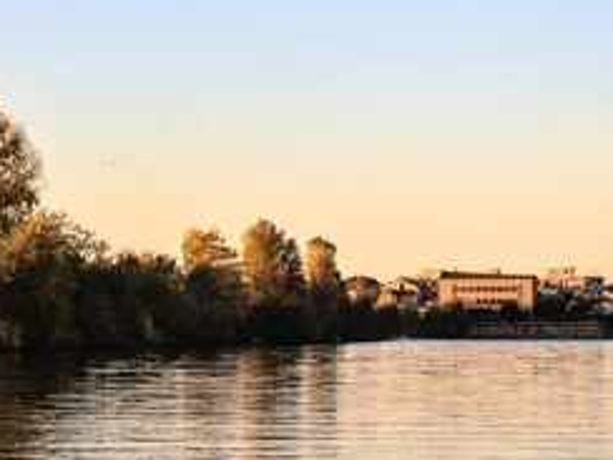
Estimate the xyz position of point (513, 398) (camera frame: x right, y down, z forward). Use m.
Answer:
(6.19, 5.03, 56.12)

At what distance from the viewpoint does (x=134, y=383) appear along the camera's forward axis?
62862 millimetres

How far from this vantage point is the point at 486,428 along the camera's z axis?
39.8 meters

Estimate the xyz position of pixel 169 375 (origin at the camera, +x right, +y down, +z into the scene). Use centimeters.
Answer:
(-528, 562, 7189)

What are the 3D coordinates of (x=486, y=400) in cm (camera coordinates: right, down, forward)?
(516, 492, 5400)

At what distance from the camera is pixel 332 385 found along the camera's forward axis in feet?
208

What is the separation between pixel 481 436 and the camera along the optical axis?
37.1 m

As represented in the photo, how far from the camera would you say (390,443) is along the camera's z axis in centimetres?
3443

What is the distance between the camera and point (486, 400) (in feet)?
177

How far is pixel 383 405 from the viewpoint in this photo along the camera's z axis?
4949cm

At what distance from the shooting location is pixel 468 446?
111ft

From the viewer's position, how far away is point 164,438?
35235 millimetres
